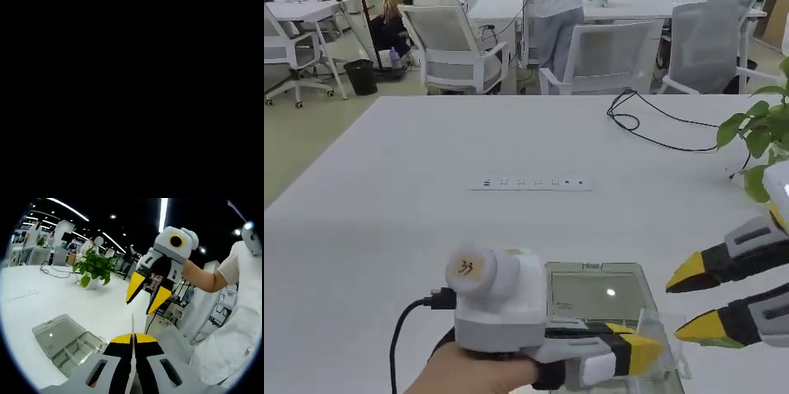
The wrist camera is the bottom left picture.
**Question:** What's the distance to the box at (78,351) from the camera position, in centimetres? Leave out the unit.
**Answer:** 17.3

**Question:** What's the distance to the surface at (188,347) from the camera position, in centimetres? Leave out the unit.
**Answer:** 18.0

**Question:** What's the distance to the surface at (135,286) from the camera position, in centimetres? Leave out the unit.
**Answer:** 12.5

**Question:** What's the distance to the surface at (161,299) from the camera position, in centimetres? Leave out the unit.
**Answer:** 12.0

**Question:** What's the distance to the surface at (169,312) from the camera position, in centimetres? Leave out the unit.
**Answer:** 267.0

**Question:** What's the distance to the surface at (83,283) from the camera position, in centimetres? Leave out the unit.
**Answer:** 53.6

